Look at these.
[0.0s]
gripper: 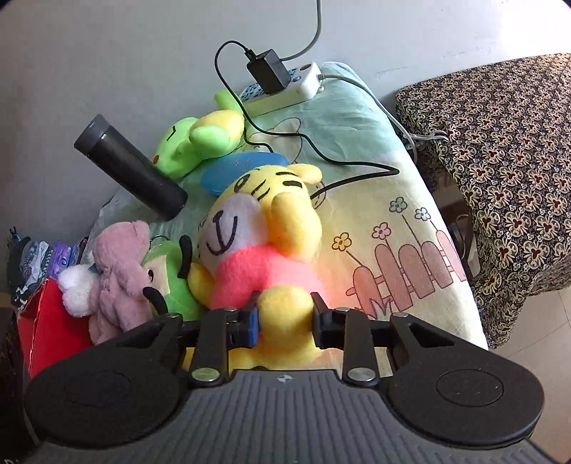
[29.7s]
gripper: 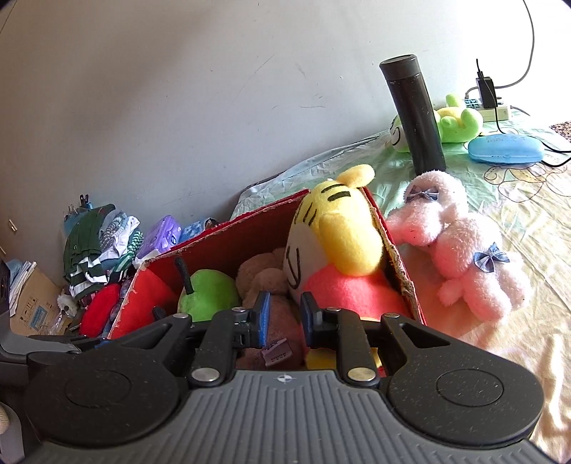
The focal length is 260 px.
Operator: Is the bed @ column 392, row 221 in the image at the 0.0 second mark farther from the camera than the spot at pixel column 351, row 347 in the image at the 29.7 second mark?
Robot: Yes
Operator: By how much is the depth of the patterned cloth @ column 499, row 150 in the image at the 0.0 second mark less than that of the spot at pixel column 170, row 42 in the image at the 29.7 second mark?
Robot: 172 mm
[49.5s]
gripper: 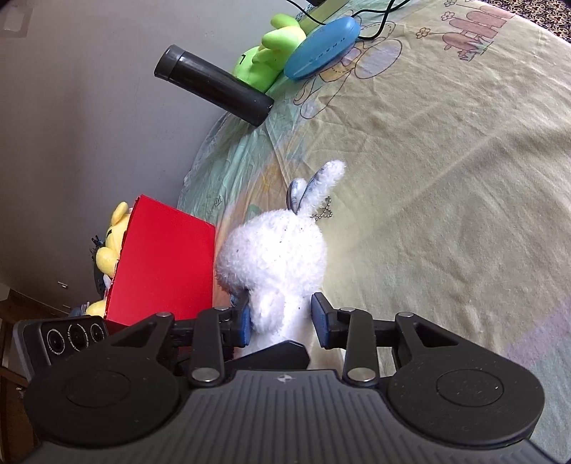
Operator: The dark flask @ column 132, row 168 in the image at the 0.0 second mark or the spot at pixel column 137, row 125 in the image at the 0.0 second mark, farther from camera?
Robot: The spot at pixel column 137, row 125 in the image at the 0.0 second mark
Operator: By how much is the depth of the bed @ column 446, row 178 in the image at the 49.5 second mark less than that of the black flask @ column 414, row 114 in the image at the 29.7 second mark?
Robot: 207 mm
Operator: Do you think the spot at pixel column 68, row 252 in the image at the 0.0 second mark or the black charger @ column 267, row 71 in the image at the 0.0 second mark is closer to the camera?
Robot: The black charger @ column 267, row 71 in the image at the 0.0 second mark
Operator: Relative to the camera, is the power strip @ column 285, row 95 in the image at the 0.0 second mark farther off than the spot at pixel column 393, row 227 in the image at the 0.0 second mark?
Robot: Yes
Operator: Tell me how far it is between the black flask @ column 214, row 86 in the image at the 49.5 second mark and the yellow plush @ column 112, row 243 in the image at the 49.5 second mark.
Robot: 280 mm
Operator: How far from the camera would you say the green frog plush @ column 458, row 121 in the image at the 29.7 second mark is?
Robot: 391 mm
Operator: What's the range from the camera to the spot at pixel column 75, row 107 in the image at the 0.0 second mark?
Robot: 451 mm
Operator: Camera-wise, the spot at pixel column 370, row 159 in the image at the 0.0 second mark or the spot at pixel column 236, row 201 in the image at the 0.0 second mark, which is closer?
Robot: The spot at pixel column 236, row 201 in the image at the 0.0 second mark
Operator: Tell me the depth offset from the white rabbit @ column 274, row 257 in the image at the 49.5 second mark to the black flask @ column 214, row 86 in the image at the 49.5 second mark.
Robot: 231 mm
